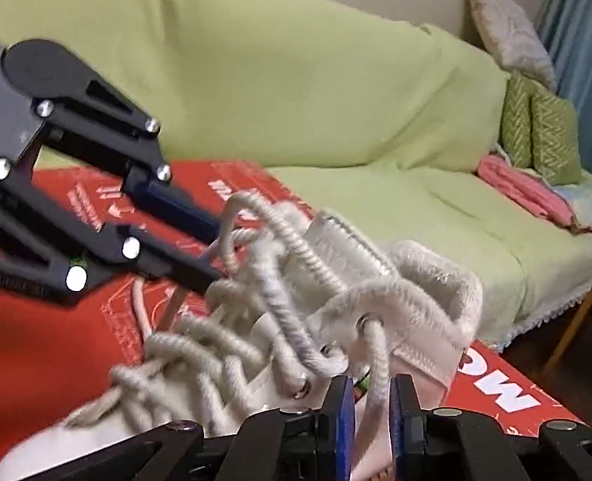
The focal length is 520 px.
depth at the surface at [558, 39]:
2100 mm.
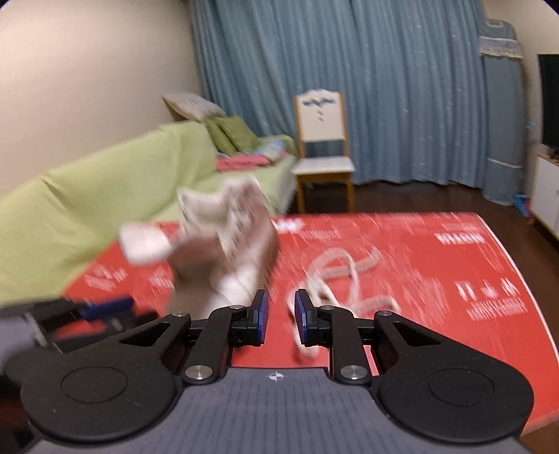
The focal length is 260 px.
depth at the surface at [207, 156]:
1857 mm.
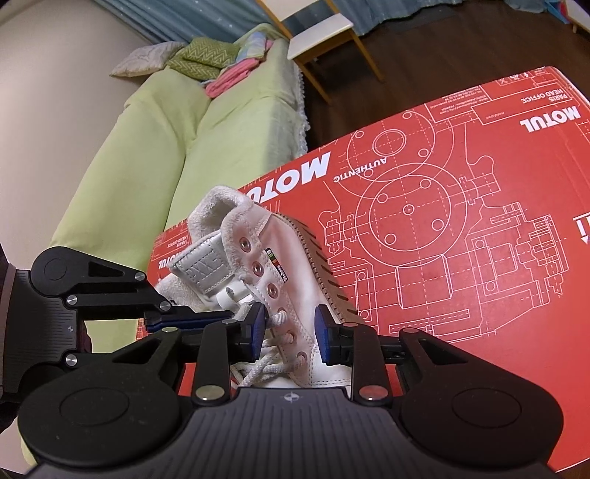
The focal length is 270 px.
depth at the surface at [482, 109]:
220 mm.
